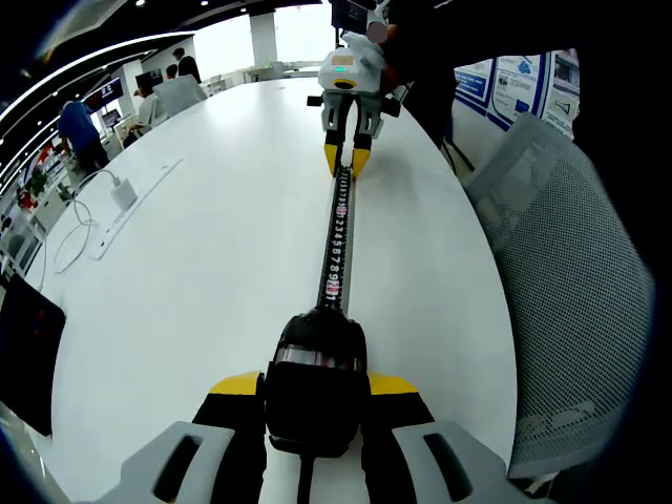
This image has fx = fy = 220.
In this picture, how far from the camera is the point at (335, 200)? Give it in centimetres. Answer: 26.1 centimetres
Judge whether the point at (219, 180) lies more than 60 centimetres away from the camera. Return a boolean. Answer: false
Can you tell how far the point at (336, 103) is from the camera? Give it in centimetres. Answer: 24.6 centimetres
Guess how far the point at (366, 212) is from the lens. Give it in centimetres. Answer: 26.3 centimetres
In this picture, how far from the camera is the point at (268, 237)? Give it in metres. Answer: 0.239 metres
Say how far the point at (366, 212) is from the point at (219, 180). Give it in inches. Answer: 9.4 inches
